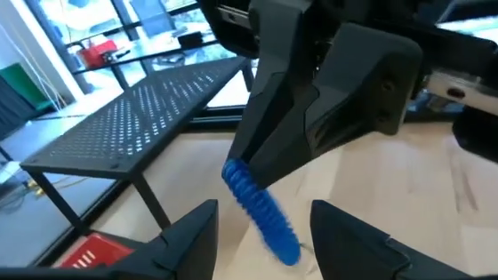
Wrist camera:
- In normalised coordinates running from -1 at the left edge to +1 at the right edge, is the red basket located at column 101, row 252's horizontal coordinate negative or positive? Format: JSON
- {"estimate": "negative"}
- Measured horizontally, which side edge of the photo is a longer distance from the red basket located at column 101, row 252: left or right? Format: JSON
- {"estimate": "right"}
